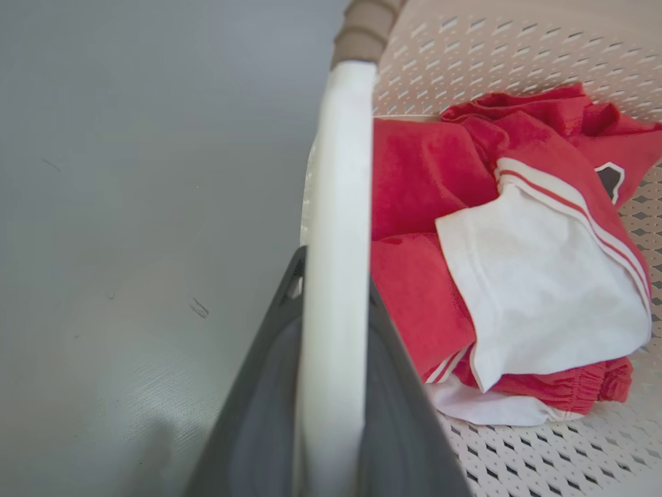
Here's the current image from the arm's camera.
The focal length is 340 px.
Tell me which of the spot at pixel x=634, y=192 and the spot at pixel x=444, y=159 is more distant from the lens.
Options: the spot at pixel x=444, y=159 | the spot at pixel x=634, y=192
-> the spot at pixel x=634, y=192
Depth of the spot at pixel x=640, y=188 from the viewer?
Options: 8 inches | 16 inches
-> 8 inches
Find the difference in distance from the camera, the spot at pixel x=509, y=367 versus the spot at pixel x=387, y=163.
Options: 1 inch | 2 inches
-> 1 inch
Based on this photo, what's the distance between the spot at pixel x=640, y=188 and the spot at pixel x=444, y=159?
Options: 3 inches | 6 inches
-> 6 inches
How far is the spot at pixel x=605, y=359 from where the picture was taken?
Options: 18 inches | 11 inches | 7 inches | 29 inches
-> 7 inches
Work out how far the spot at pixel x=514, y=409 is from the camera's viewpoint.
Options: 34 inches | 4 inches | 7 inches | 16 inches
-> 7 inches
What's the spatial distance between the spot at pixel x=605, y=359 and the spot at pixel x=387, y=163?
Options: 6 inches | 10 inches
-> 6 inches
